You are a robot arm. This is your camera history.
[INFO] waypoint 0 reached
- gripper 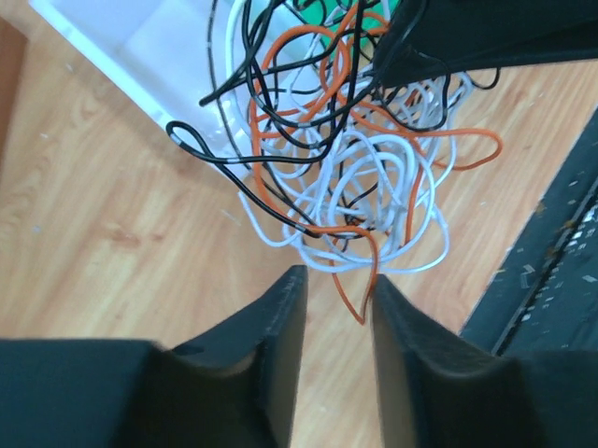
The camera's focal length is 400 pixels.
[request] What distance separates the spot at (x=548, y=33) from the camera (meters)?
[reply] 0.108 m
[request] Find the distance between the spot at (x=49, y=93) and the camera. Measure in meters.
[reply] 0.381 m
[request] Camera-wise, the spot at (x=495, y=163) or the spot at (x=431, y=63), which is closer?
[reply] the spot at (x=431, y=63)
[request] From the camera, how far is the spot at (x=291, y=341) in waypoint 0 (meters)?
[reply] 0.110 m
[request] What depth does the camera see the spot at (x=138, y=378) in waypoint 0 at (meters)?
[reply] 0.036 m
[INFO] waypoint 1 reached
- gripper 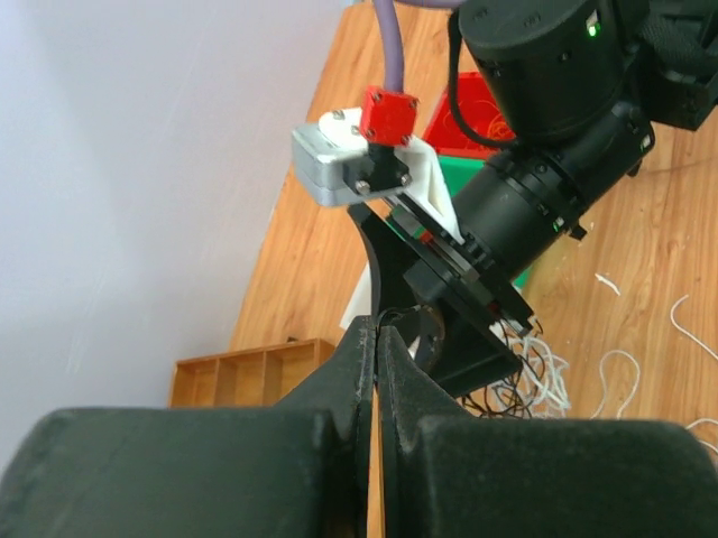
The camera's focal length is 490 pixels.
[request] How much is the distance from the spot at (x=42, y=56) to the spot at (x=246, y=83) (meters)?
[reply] 0.305 m
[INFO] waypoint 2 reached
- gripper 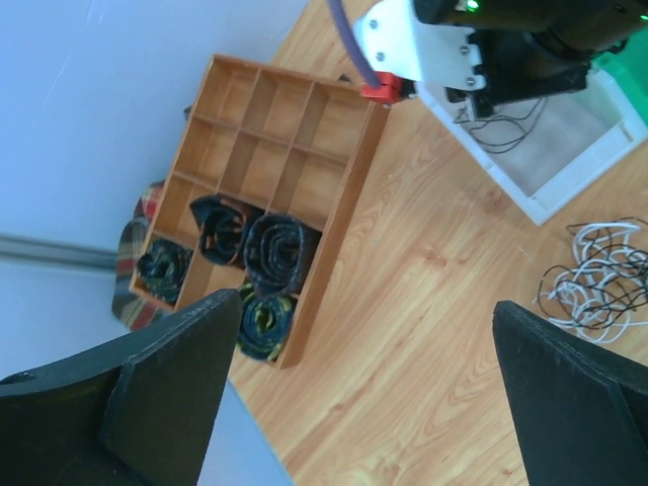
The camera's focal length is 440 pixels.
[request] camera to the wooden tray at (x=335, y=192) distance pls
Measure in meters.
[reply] 0.557 m
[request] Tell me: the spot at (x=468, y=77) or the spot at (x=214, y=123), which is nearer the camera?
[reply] the spot at (x=468, y=77)
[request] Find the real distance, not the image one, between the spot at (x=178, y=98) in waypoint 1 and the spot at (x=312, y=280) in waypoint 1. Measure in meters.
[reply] 0.350 m
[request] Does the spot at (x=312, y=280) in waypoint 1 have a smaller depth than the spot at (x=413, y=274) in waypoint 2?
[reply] no
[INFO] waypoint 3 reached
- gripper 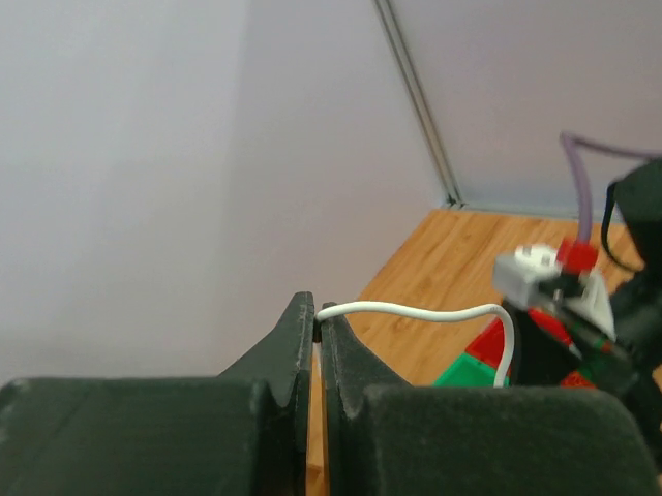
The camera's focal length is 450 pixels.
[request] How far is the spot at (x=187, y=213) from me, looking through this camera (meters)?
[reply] 0.746 m
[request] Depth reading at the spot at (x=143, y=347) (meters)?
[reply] 0.725 m
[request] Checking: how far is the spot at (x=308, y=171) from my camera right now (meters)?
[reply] 0.896 m
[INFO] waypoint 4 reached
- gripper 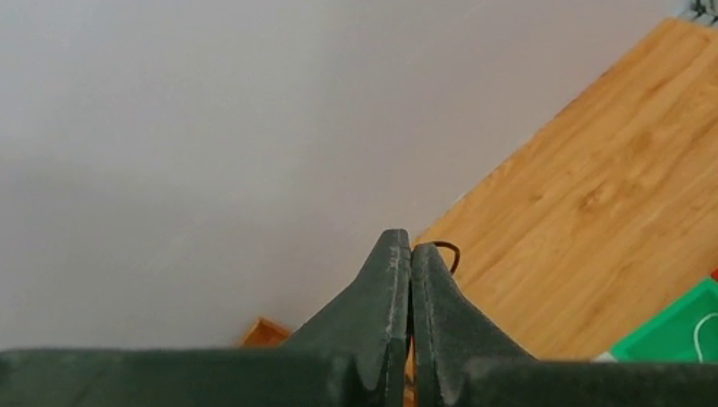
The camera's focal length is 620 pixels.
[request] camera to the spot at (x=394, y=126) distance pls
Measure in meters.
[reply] 0.752 m
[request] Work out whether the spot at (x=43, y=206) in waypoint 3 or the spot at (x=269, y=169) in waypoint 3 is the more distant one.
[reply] the spot at (x=269, y=169) in waypoint 3
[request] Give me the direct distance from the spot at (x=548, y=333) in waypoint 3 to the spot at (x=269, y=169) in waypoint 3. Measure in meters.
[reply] 0.596 m
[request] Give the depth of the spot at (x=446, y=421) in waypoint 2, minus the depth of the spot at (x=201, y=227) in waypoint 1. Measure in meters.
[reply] -0.366 m
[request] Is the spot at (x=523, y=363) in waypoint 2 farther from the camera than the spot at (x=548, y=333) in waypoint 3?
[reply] no
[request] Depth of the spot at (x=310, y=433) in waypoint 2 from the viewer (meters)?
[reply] 0.532 m
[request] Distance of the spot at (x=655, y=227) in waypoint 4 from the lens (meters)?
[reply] 0.705 m
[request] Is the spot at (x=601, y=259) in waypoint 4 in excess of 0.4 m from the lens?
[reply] yes
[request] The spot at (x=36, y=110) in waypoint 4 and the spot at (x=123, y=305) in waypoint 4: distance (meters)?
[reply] 0.224 m
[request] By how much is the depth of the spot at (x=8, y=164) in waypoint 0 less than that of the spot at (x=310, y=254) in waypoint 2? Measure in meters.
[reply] 0.120 m
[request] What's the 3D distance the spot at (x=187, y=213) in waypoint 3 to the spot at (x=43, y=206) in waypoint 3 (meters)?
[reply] 0.210 m
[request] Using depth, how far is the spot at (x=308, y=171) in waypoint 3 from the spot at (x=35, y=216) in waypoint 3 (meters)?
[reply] 0.479 m
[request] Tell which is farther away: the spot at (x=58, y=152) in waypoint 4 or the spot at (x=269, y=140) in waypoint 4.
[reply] the spot at (x=269, y=140) in waypoint 4
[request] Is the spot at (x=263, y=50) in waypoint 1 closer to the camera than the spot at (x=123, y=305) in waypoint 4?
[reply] no
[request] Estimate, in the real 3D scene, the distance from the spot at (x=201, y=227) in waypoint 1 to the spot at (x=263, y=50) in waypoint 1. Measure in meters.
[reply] 0.336 m
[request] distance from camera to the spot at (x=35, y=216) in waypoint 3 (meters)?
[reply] 0.604 m
